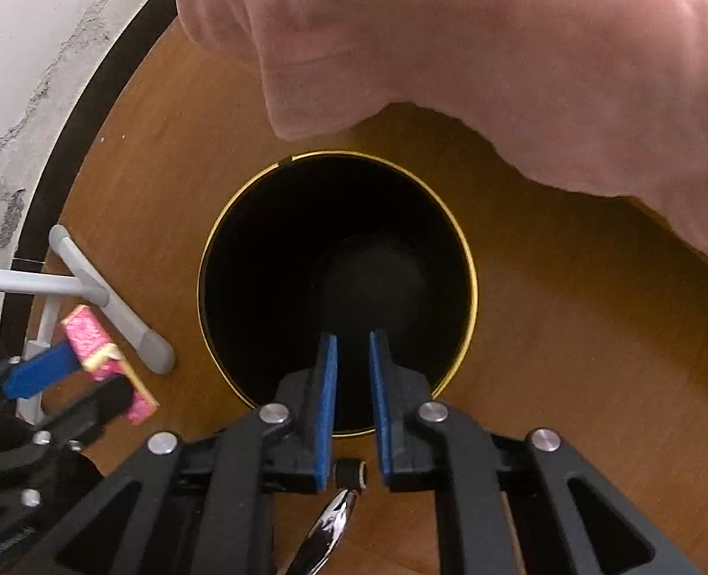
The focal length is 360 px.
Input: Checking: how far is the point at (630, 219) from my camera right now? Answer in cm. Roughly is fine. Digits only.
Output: 43
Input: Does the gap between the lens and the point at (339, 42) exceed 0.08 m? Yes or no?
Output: Yes
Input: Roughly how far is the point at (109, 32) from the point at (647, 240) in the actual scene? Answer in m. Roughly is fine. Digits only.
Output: 1.15
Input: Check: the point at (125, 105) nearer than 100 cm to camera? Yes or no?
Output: Yes
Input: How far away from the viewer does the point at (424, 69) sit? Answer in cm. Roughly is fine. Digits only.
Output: 20
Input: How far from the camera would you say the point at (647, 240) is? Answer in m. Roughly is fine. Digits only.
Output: 0.42
